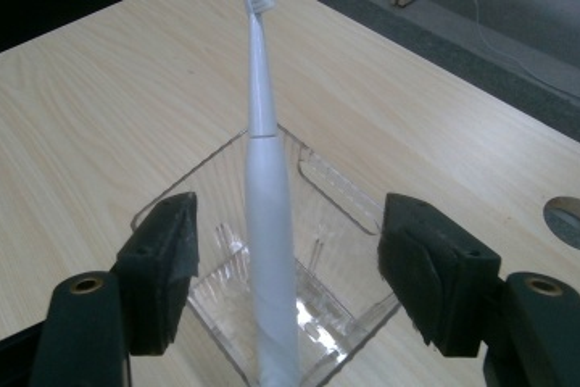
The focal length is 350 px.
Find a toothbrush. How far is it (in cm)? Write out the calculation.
Pixel: (268, 197)
Edge pixels: (246, 194), (288, 192)
Size in pixels = √((288 − 246)² + (194 − 192)²) = 42 px
Physical size ≈ 2.1 cm
Distance = focal length × physical size ÷ size in pixels = 350 × 2.1 ÷ 42 = 17.5 cm
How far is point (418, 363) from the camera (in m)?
0.228
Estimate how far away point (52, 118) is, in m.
0.356
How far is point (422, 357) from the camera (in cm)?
22.9
